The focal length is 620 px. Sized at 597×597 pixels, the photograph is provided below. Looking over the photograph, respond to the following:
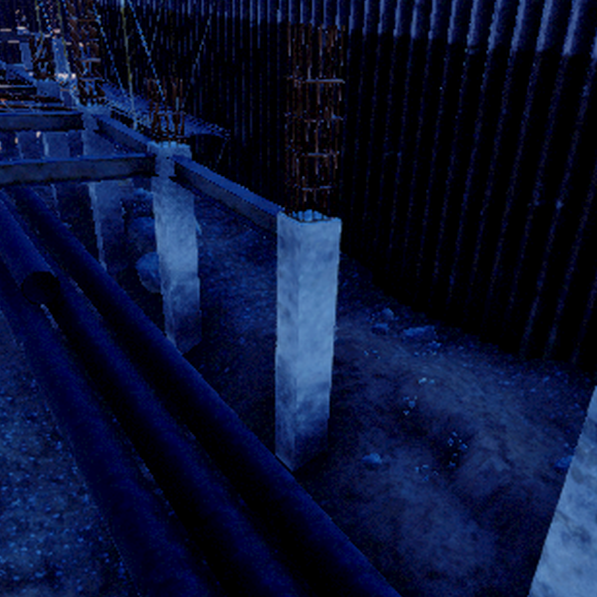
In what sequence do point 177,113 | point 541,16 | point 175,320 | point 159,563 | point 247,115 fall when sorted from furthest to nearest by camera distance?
point 247,115 → point 175,320 → point 177,113 → point 541,16 → point 159,563

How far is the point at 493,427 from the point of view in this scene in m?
8.97

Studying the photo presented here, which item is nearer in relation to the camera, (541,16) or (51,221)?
(541,16)

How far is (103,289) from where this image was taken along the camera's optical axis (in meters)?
13.2

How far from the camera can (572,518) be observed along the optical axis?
4893 mm

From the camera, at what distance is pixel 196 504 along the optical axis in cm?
730

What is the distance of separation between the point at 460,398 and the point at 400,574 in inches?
128

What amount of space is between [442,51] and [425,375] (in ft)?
19.1

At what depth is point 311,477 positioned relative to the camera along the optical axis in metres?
9.29

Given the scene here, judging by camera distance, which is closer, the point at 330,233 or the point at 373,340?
the point at 330,233

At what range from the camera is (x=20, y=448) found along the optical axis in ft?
37.3

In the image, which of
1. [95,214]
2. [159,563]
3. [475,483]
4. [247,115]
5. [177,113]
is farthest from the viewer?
[247,115]

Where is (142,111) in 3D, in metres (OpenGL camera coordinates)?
(-5.04, 5.92, -22.13)

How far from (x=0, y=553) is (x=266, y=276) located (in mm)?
8988

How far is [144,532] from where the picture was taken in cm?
681

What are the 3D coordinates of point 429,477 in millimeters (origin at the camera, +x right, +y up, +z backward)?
(1922, -2640, -8618)

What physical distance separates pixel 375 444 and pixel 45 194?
17.5 m

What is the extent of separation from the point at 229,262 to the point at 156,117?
16.5 feet

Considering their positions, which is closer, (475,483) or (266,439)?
(475,483)

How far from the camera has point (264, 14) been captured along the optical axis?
55.1 ft

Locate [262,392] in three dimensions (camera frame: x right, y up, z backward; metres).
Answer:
(-0.64, -1.85, -11.68)

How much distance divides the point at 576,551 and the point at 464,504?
3197 millimetres

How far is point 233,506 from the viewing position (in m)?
7.26
